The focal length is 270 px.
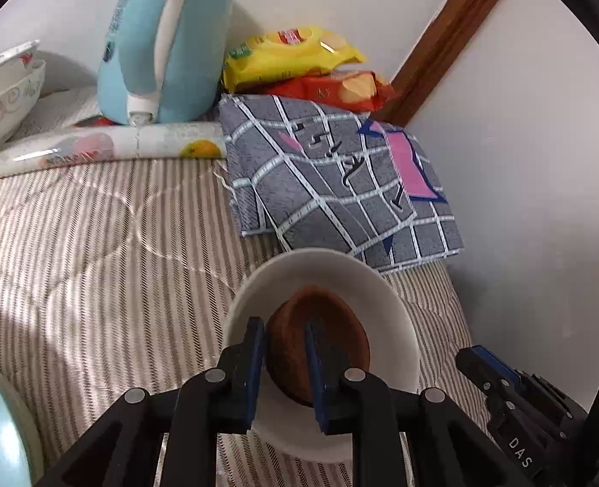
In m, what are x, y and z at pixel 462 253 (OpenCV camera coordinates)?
(0.287, 0.014, 0.401)

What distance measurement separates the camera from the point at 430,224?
280mm

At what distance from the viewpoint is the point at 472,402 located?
217 mm

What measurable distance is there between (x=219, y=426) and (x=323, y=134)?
24.0cm

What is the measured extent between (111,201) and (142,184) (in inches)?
1.26

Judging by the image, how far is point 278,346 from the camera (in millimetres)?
124

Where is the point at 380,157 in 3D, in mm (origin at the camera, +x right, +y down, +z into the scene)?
(87, -92, 263)

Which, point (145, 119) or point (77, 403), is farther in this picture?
point (145, 119)

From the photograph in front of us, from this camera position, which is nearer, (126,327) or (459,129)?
(126,327)

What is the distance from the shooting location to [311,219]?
0.17 meters

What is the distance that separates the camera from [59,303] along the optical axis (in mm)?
120

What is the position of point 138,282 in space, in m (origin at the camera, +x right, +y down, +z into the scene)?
(-0.109, 0.026, 0.155)

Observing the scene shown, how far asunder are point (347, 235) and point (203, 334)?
114mm

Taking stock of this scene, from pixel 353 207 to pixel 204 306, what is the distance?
147mm

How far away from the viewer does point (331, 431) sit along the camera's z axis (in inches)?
2.42

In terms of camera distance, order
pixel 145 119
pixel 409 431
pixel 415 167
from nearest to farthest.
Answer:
pixel 409 431
pixel 145 119
pixel 415 167

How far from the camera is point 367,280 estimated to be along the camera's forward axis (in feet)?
0.55

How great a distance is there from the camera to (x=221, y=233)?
0.20 m

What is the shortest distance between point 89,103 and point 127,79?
6.25 inches

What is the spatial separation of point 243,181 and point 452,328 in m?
0.28

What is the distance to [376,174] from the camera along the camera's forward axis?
0.866 ft

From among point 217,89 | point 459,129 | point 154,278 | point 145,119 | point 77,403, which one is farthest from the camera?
point 459,129

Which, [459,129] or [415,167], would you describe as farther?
[459,129]
